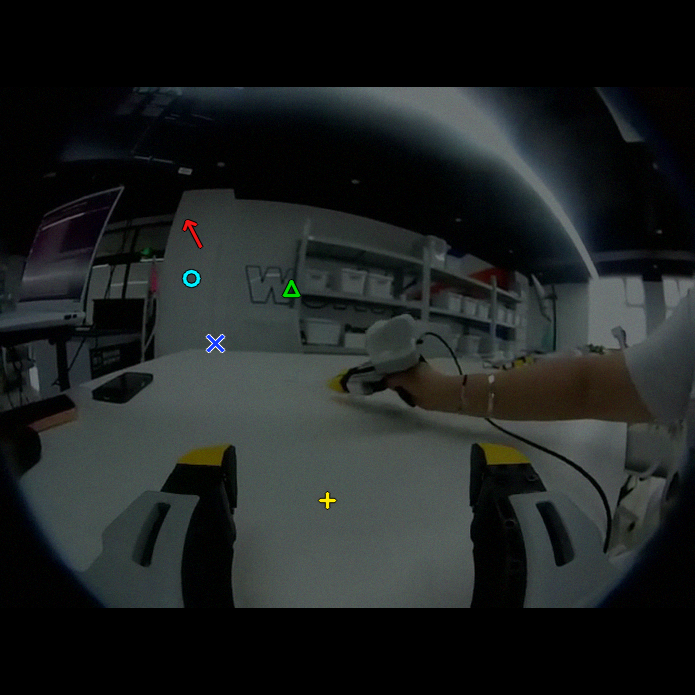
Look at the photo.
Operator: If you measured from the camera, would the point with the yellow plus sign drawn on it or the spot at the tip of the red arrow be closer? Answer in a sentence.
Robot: Comparing the point with the yellow plus sign drawn on it and the spot at the tip of the red arrow, the smaller distance from the camera belongs to the point with the yellow plus sign drawn on it.
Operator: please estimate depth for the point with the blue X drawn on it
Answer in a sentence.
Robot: The camera is separated from the point with the blue X drawn on it by 270 centimetres.
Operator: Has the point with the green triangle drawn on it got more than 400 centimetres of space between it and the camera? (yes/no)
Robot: no
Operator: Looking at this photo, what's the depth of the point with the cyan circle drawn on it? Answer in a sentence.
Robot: The picture puts the point with the cyan circle drawn on it at a depth of 245 centimetres.
